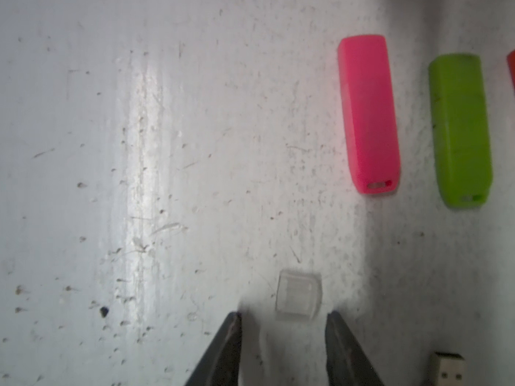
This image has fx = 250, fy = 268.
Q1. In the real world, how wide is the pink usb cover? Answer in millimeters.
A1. 20

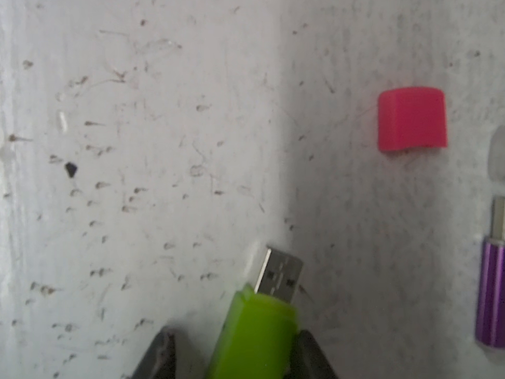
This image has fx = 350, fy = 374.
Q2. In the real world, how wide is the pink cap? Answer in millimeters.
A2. 20

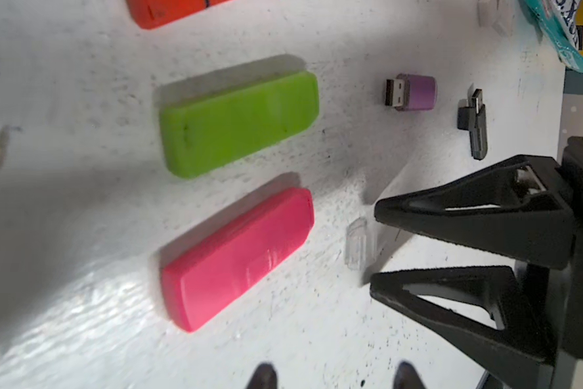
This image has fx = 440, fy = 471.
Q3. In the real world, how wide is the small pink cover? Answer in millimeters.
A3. 20

